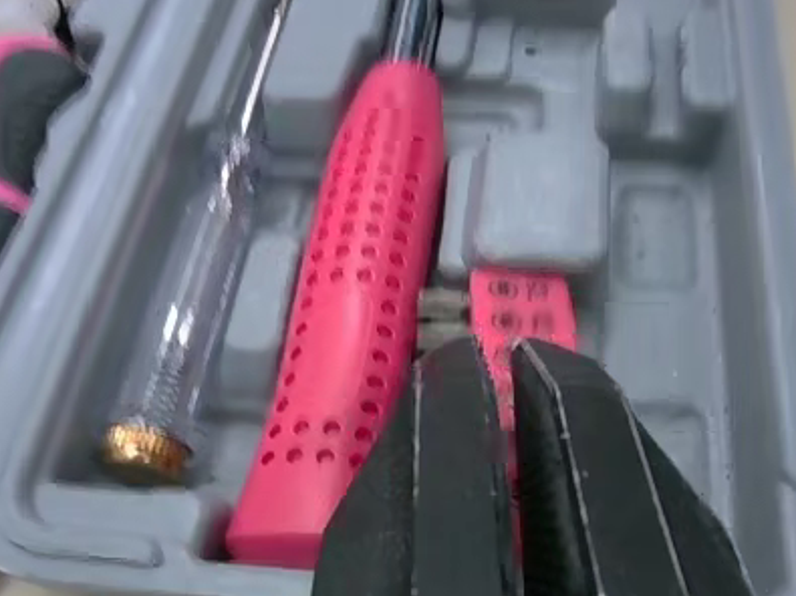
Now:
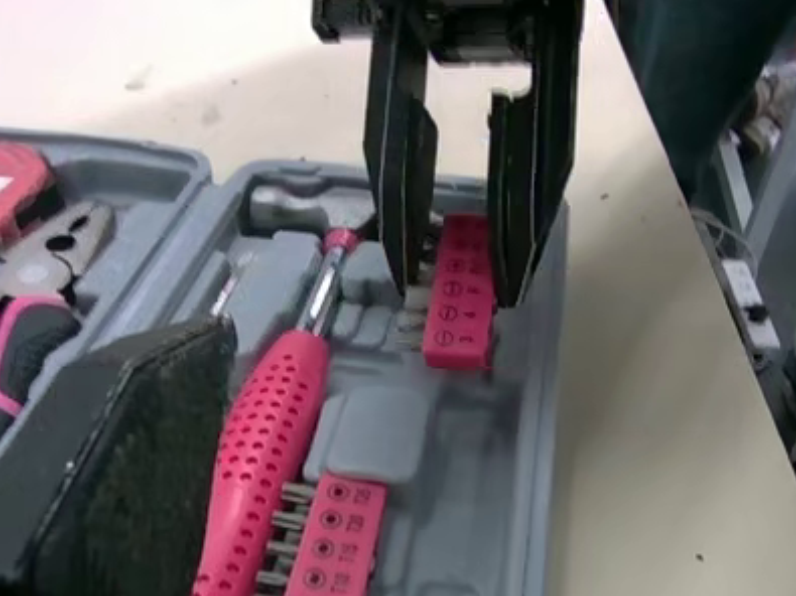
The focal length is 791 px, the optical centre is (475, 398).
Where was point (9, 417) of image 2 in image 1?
[12, 214]
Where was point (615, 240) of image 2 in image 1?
out of view
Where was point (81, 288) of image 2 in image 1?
[78, 25]
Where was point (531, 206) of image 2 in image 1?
out of view
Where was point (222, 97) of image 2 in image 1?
out of view
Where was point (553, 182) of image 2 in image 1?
out of view
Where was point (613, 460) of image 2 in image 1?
out of view
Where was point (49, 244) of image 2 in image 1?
out of view
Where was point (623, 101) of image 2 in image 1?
out of view
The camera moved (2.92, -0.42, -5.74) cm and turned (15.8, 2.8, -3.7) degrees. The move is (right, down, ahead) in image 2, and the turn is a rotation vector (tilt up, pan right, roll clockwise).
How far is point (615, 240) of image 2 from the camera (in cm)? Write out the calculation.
Match in image 1: out of view, so can't triangulate
Estimated depth ≈ 30.8 cm
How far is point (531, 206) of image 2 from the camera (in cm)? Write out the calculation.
Match in image 1: out of view, so can't triangulate
Estimated depth ≈ 19.2 cm
